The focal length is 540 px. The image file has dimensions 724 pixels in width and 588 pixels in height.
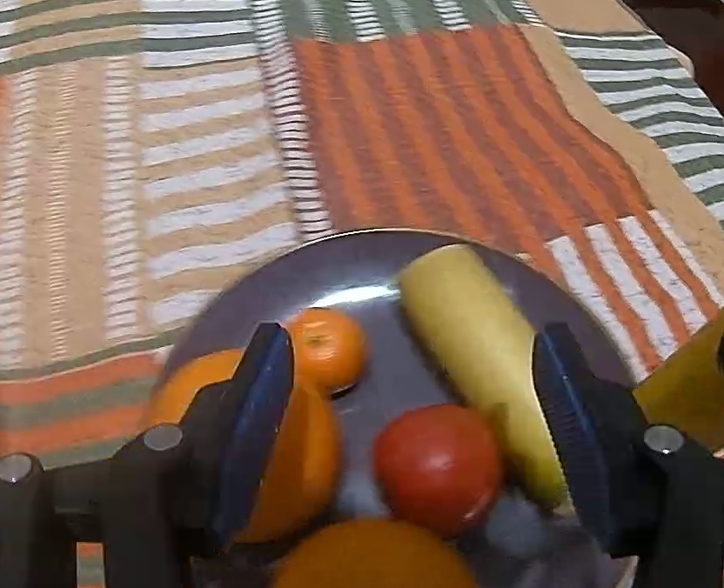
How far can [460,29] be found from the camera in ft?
1.11

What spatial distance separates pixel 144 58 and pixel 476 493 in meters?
0.30

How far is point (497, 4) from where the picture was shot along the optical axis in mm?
358

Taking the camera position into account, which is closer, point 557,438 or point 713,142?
point 557,438

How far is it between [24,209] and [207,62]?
0.15 m

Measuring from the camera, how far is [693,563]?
54 millimetres

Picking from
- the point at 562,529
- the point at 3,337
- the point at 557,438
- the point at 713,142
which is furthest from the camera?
the point at 713,142

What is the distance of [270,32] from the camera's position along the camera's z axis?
0.32 meters

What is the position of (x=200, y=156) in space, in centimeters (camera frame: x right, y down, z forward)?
(-8.9, -7.2, 27.6)

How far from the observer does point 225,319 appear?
0.22 metres

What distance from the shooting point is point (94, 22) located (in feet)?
0.95

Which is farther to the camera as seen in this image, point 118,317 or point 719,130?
point 719,130

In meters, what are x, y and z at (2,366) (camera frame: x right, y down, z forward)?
(-0.172, 0.042, 0.213)

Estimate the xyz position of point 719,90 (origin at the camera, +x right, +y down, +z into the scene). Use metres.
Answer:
(1.146, -0.613, 1.345)

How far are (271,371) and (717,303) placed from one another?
0.756ft

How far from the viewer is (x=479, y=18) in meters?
0.35

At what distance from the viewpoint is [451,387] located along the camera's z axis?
0.21m

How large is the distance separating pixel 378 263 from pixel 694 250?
17.2 cm

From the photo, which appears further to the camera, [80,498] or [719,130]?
[719,130]

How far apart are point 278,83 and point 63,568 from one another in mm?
285

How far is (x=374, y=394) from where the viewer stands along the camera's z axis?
8.30 inches

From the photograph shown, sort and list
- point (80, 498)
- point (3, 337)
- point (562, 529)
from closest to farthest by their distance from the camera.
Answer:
point (80, 498)
point (562, 529)
point (3, 337)

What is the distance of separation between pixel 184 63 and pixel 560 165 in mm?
239
